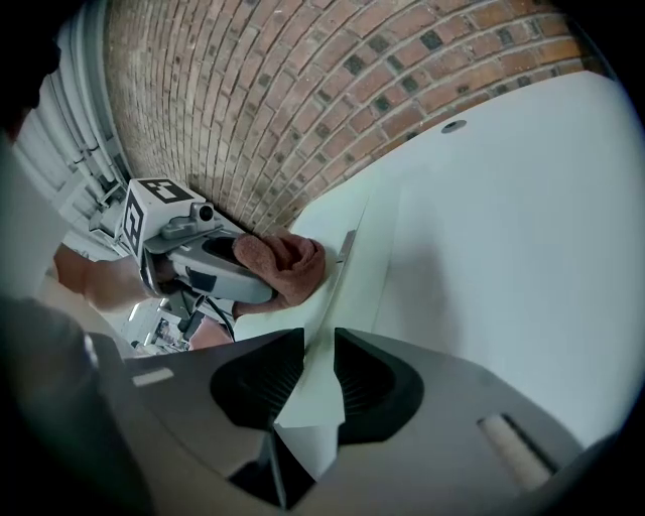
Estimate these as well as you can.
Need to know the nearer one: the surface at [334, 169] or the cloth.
The cloth.
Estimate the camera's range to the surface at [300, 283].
11.6 cm.
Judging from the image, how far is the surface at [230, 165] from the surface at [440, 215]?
81.9 cm.
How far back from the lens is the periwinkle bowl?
Periwinkle bowl not visible.
